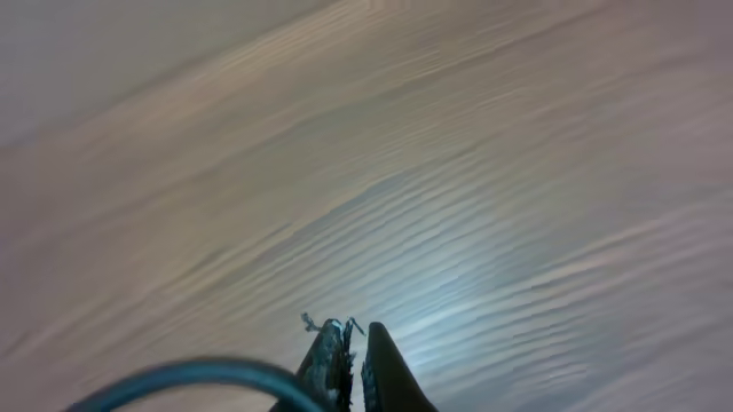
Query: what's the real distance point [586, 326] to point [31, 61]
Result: It's about 56.2 cm.
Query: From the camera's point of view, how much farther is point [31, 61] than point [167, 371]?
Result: My estimate is 9.2 cm.
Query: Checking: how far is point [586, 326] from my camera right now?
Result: Estimated at 24.6 cm.
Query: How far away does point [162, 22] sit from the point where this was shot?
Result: The depth is 39.7 cm.
